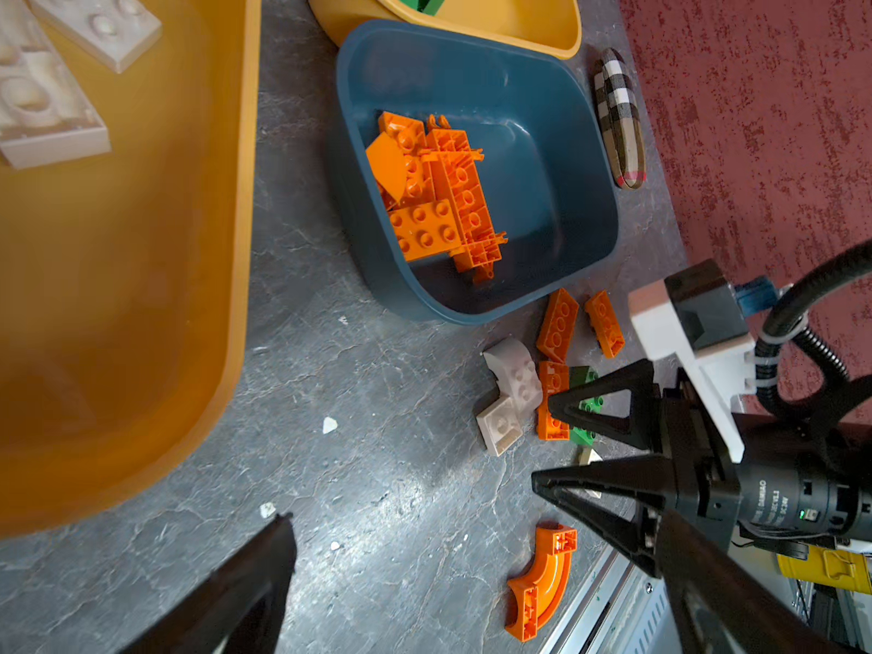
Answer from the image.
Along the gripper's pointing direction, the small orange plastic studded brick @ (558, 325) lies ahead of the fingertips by 25.1 centimeters.
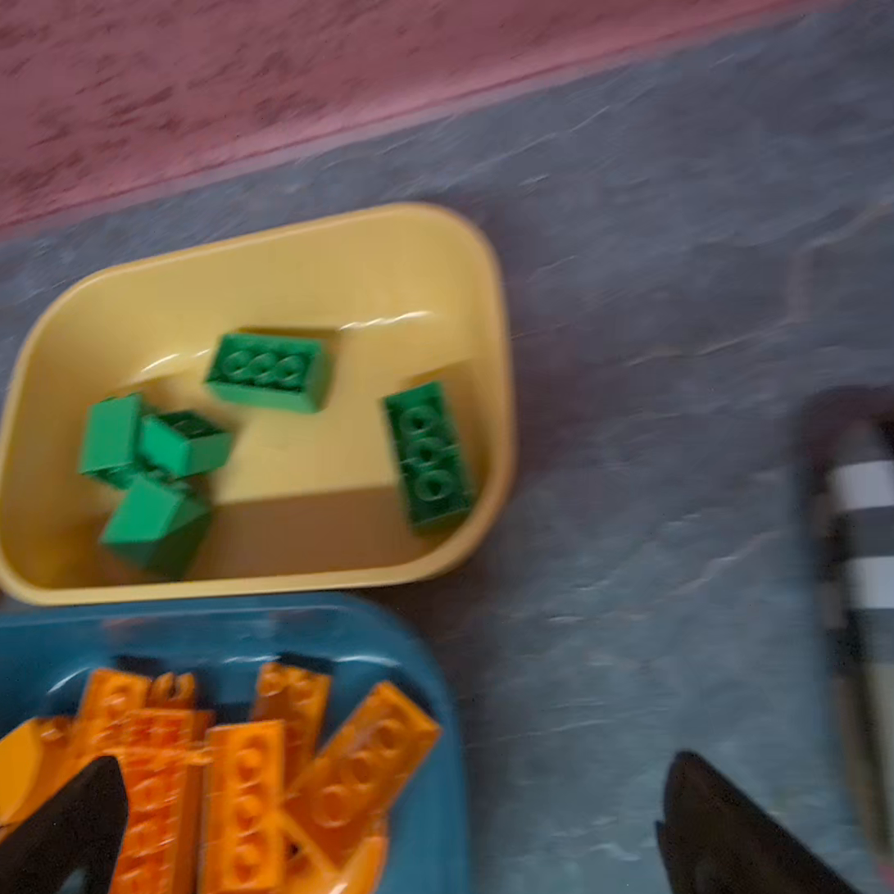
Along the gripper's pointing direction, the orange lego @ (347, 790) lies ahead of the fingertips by 7.8 centimeters.
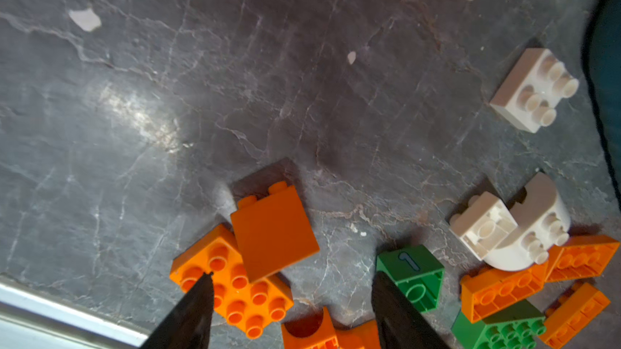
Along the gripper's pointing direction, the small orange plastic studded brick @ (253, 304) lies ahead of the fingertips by 1.7 centimeters.
